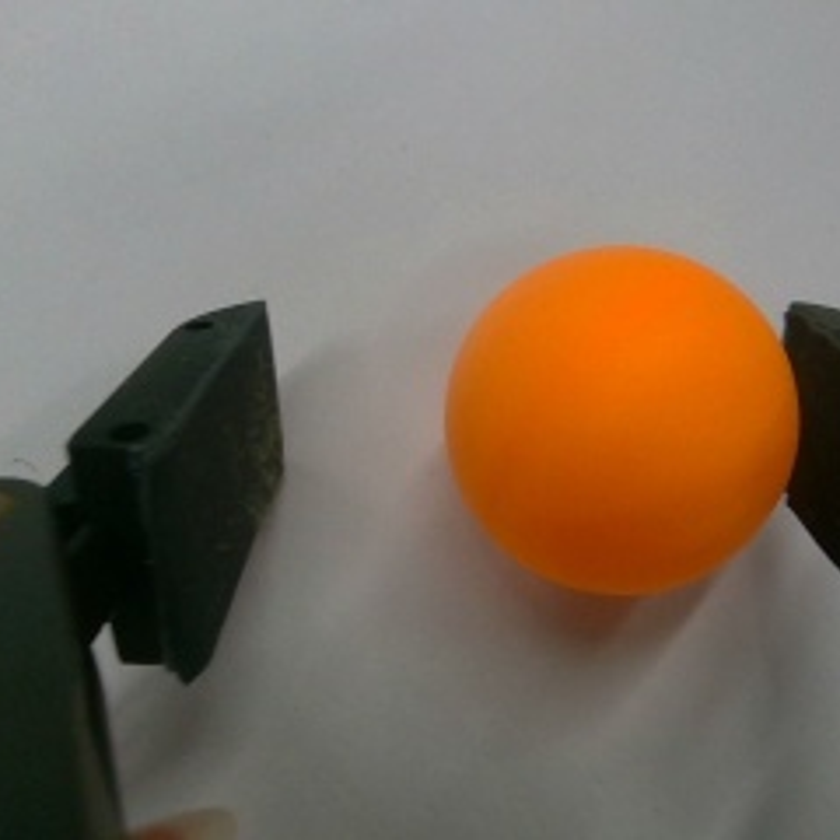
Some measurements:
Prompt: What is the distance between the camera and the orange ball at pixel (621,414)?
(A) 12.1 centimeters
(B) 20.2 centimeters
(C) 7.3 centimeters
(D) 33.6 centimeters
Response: (C)

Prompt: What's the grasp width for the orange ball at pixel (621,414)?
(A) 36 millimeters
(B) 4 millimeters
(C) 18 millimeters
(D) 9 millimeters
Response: (A)

